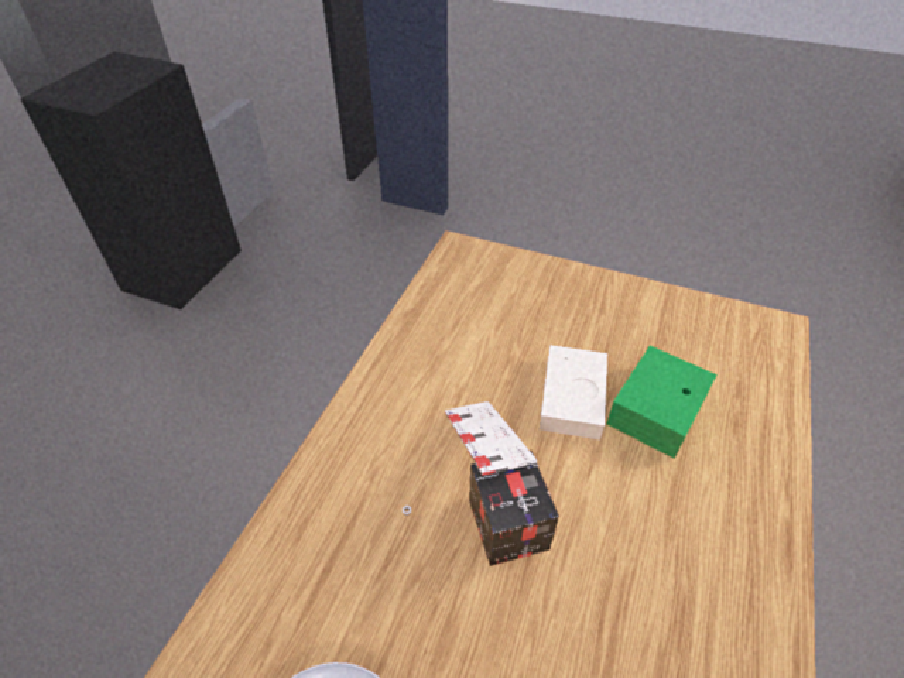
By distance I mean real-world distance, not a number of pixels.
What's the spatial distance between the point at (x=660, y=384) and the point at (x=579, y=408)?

Roughly 10.8 cm.

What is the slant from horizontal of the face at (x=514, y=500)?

Roughly 0°.

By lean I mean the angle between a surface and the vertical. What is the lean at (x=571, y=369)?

Roughly 90°.

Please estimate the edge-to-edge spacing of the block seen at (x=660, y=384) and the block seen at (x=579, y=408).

Roughly 0.7 cm.

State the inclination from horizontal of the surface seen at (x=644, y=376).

Roughly 0°.

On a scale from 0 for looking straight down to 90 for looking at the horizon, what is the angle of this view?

Roughly 44°.

